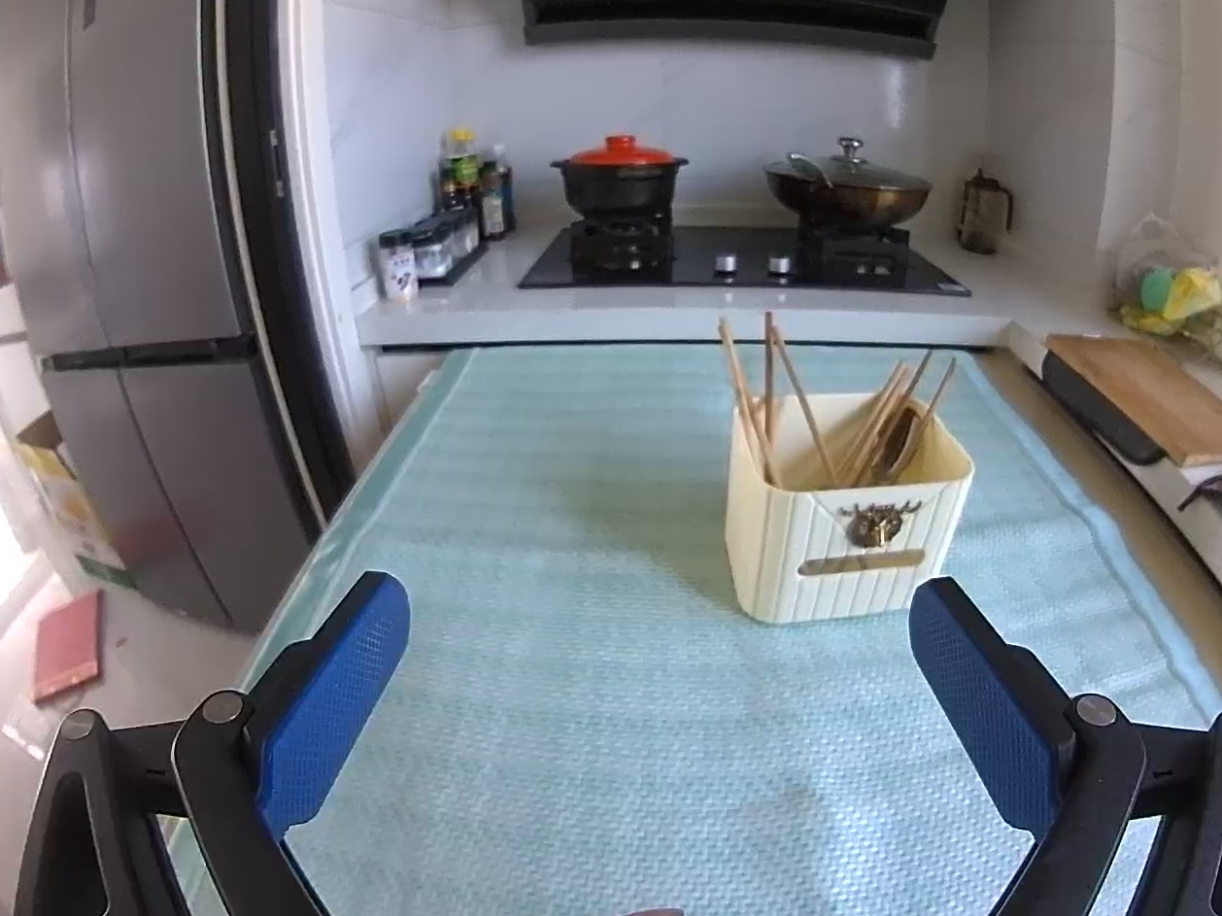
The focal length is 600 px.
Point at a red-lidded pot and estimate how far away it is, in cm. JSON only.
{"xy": [620, 180], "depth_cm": 96.4}
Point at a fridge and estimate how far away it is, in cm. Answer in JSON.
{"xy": [151, 250], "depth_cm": 71.7}
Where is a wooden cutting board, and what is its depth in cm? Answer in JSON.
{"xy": [1137, 377], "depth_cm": 59.0}
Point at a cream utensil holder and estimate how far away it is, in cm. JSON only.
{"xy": [808, 553], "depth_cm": 37.9}
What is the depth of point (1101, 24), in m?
0.662
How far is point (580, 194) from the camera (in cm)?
99.9
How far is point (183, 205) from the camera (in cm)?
68.3
